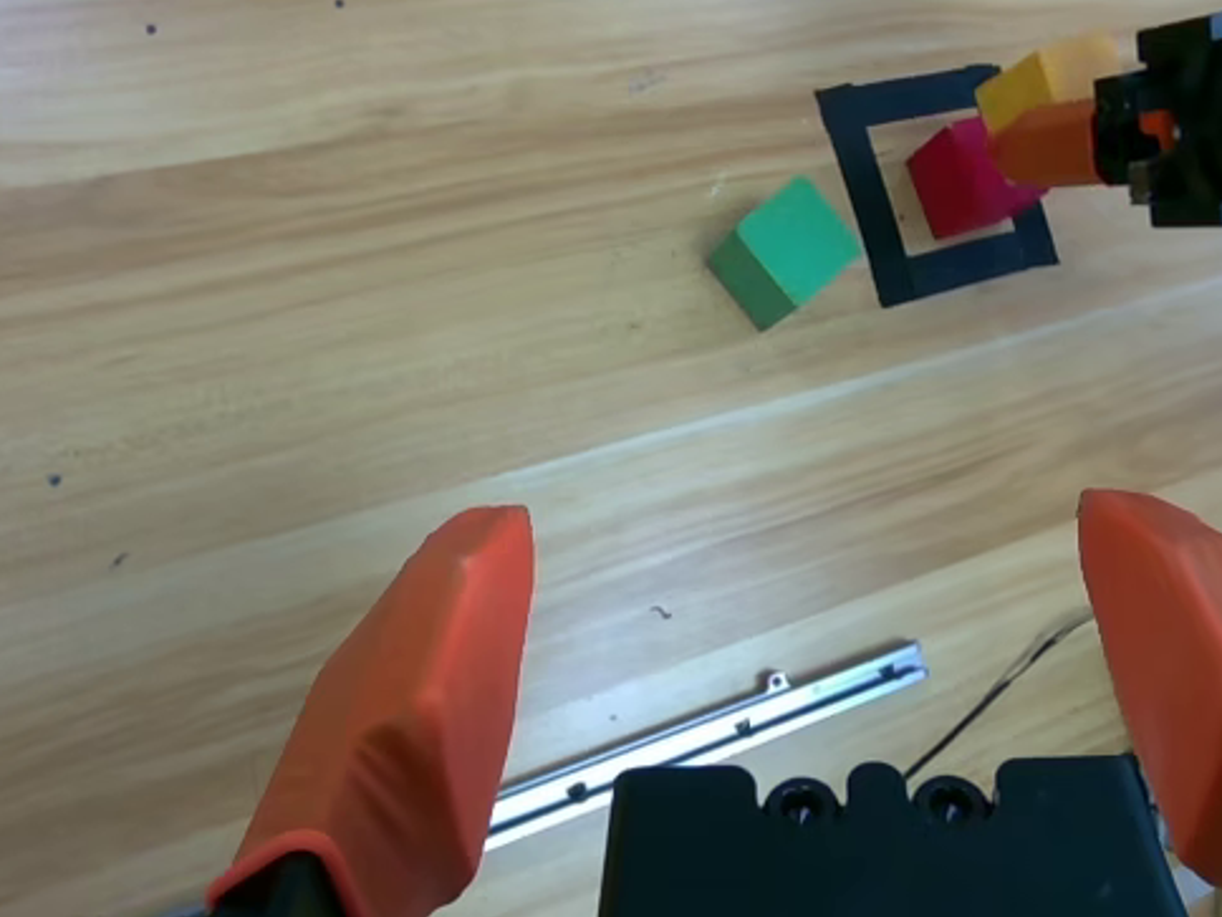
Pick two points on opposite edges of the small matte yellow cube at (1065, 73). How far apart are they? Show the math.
Real size ≈ 5.4 cm
Edges: (978, 107), (1117, 53)
Apparent size = √((1117 − 978)² + (107 − 53)²) = 149 px
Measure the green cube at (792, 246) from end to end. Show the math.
Real size ≈ 5.3 cm
Edges: (731, 295), (834, 213)
Apparent size = √((834 − 731)² + (295 − 213)²) = 132 px
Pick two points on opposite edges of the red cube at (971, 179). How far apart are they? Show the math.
Real size ≈ 4.4 cm
Edges: (947, 130), (993, 223)
Apparent size = √((993 − 947)² + (223 − 130)²) = 104 px
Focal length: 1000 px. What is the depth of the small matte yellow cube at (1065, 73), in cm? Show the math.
Distance = focal length × real size / apparent size = 1000 × 5.4 / 149 = 36.2 cm
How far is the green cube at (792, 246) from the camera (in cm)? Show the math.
Distance = focal length × real size / apparent size = 1000 × 5.3 / 132 = 40.2 cm
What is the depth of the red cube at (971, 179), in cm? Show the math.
Distance = focal length × real size / apparent size = 1000 × 4.4 / 104 = 42.3 cm
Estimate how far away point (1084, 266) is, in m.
0.484
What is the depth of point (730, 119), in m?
0.431
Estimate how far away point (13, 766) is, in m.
0.321
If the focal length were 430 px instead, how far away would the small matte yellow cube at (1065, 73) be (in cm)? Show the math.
Distance = focal length × real size / apparent size = 430 × 5.4 / 149 = 15.6 cm
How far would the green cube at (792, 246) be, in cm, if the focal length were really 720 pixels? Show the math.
Distance = focal length × real size / apparent size = 720 × 5.3 / 132 = 28.9 cm
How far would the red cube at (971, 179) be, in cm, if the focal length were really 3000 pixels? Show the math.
Distance = focal length × real size / apparent size = 3000 × 4.4 / 104 = 126.9 cm
